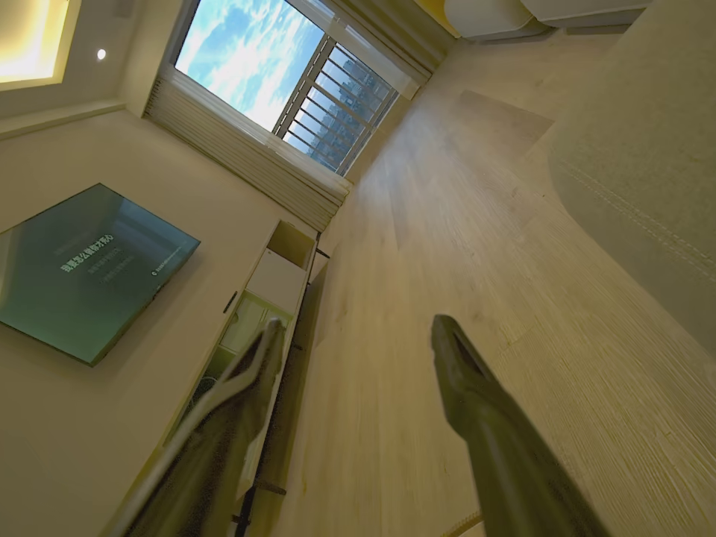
What is the true 3D distance from the surface at (235, 68) to the surface at (616, 193)? about 379 cm
Measure how far the seat at pixel (699, 149) and the surface at (288, 104) are from each other. about 371 cm
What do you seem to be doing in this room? Moving through a living room
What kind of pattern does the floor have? The floor has a pale wood-grain pattern laid out in long planks.
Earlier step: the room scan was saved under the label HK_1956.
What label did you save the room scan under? I saved the room scan under the label HK_1956.
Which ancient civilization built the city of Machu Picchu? The Inca civilization built Machu Picchu.
the depth at the surface at (616, 193)? about 28 cm
need distance the surface at (576, 333) to the surface at (271, 206) about 323 cm
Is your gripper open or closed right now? My gripper is open, with a wide gap between its two fingers.
